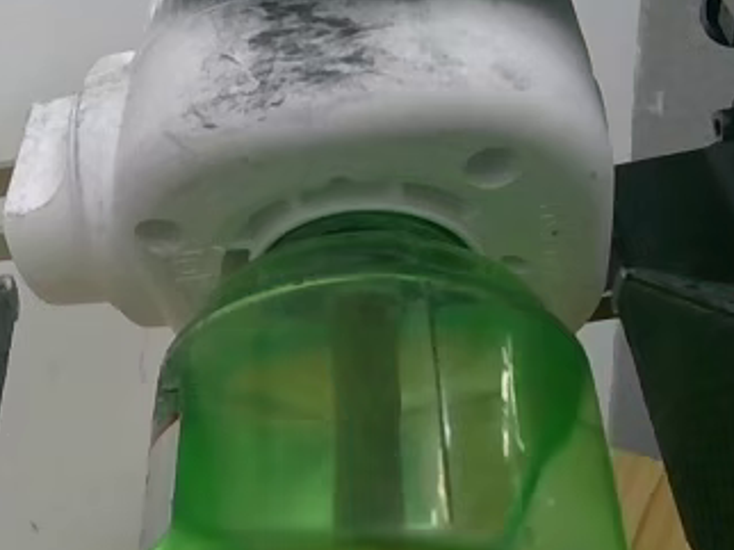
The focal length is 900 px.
At what distance from the camera does the mosquito repellent heater at (363,124) appear? Use a full sentence.
Seen from the camera, the mosquito repellent heater at (363,124) lies at a depth of 0.08 meters.

Which of these two is further from the camera: the green liquid bottle at (388,464), point (527,272)? Use a full sentence.
In terms of distance to the camera, between the green liquid bottle at (388,464) and point (527,272) the larger belongs to point (527,272).

Point (356,254) or point (46,110): which one is farther away from the camera? Use a full sentence.
Of point (356,254) and point (46,110), the camera is farther from point (46,110).

depth from camera for point (147,110)
Use a full sentence.
The distance between the lens and point (147,110) is 0.09 meters.

So how far away from us is point (281,316) in this picture? Use a full sentence.
Relative to the camera, point (281,316) sits at a depth of 0.08 meters.

what is distance of point (349,206) to the camera
Use a full sentence.
The z-distance from the camera to point (349,206) is 0.09 meters.

